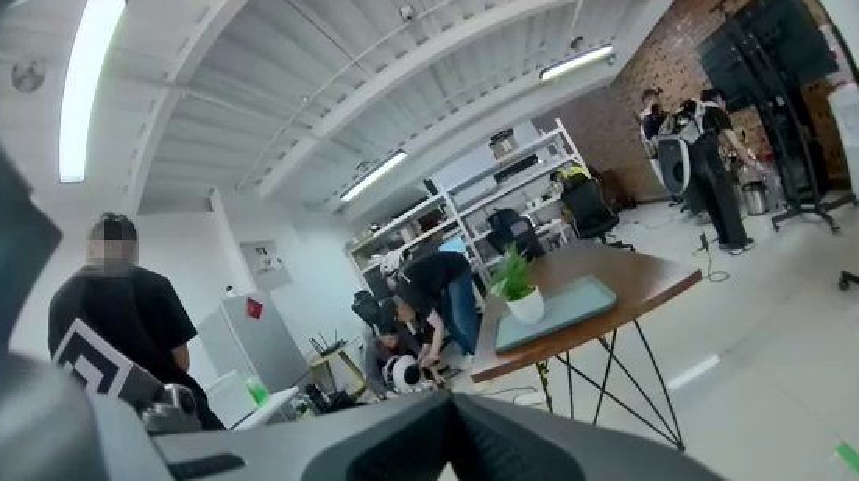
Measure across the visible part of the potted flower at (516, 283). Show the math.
Physical size ≈ 17.7 cm
Edge pixels: (500, 263), (543, 315)
Size in the image = √((543 − 500)² + (315 − 263)²) = 67 px
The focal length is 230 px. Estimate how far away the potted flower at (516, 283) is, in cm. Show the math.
Distance from the camera = focal length × physical size / size in the image = 230 × 17.7 / 67 = 60.8 cm
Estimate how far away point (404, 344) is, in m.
2.04
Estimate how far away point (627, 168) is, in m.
4.09
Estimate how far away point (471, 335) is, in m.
1.61
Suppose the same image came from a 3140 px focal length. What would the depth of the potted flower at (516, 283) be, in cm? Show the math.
Distance from the camera = focal length × physical size / size in the image = 3140 × 17.7 / 67 = 829.5 cm
